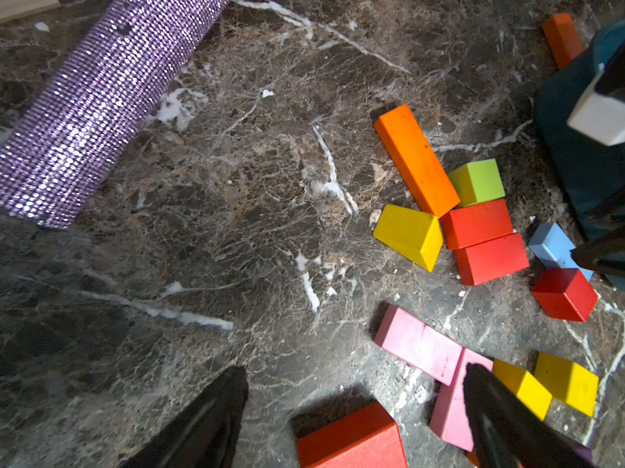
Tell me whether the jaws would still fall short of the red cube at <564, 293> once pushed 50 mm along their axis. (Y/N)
Y.
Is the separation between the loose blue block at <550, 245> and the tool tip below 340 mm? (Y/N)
Y.
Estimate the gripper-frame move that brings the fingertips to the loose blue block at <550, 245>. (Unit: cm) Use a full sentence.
In the end effector's own frame, reaching the loose blue block at <550, 245> takes a move of 17.7 cm right, 3.0 cm down and 13.8 cm forward.
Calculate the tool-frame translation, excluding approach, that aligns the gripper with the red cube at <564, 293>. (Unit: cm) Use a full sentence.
The alignment correction needed for the red cube at <564, 293> in the gripper's frame is 17.2 cm right and 5.2 cm down.
